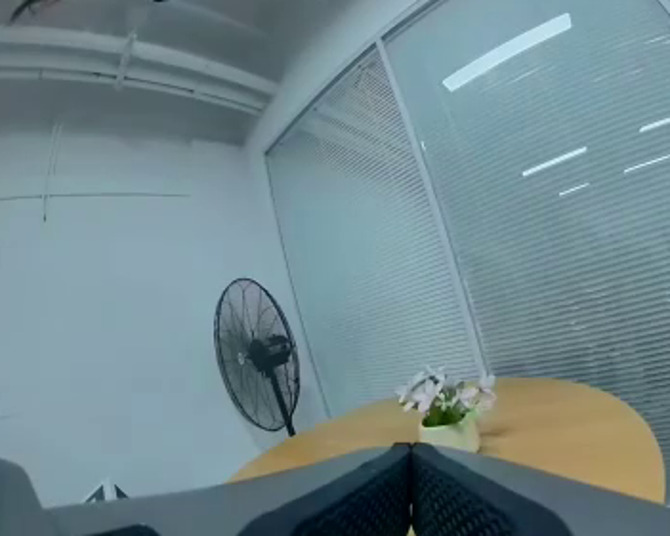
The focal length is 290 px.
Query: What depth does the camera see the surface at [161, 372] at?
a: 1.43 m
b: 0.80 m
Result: a
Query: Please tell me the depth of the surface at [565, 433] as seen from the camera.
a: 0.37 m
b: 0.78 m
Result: a
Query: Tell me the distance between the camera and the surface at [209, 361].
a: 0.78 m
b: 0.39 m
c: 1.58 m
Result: c
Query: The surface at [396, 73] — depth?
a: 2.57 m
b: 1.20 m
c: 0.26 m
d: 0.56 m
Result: b
